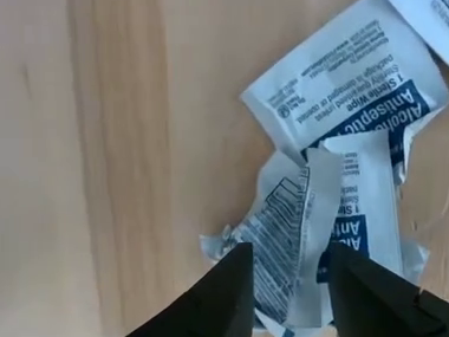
1. which way from the crumpled packet at (352, 228) is the gripper in the image, left or right? Return JSON.
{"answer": "left"}
2. To get the white packet at (360, 88) to the horizontal middle of the wrist-camera image, which way does it need to be moved sideways? Return JSON.
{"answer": "left"}
3. To bring the white packet at (360, 88) over to the crumpled packet at (352, 228), does the robot need to move it down or up in the image? Return JSON.
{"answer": "down"}
